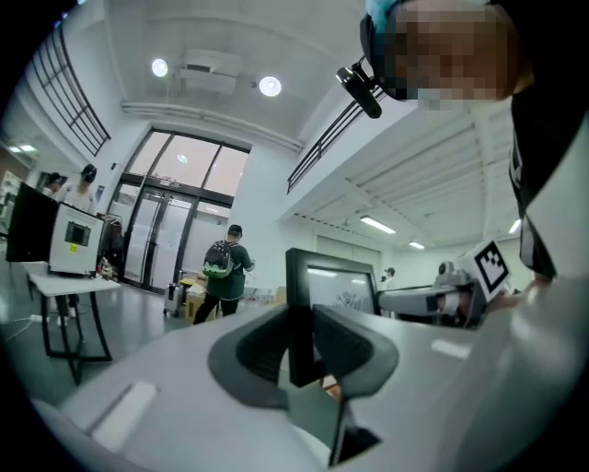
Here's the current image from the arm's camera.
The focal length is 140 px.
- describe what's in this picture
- A fisheye view of a bright, high-ceilinged workspace with dark gripper jaws over a pale surface, a black-framed screen, a person with a blurred face leaning in at the upper right, and other people in the background.
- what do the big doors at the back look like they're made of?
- They look like glass panels set in dark metal frames.
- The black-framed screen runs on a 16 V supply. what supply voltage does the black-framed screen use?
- It uses a 16 V supply.
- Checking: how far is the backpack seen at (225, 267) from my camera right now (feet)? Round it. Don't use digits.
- five feet
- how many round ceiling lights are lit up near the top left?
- There are two bright round lights up there.
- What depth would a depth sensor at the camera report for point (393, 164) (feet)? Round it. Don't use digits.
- five feet
